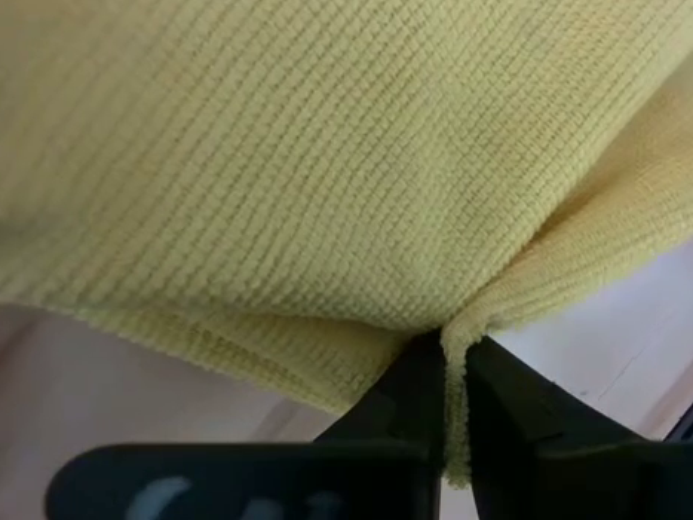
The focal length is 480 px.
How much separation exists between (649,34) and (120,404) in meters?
0.127

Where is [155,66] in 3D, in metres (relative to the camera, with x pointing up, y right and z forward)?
(0.027, -0.026, 0.069)

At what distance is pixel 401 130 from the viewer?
8.4 centimetres

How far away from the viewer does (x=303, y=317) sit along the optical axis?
0.091 metres

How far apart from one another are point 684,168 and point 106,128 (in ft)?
0.375

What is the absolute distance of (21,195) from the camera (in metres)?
0.069

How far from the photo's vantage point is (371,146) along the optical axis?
0.271 ft

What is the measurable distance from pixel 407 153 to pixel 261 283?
3.4 cm

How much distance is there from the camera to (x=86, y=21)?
0.218ft

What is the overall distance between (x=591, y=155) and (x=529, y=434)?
0.065m

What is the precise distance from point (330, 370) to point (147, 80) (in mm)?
58

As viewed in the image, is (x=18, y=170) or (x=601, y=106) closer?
(x=18, y=170)

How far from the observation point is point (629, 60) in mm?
92

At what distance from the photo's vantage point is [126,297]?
0.077m

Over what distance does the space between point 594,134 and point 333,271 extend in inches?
2.40

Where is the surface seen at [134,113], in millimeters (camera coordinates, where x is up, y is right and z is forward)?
(20, -29, 70)

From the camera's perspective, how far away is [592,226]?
0.099 metres

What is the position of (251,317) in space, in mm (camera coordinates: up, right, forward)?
(-10, -17, 88)

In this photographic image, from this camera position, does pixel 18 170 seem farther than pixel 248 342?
No

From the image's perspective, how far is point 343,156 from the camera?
8.2 cm
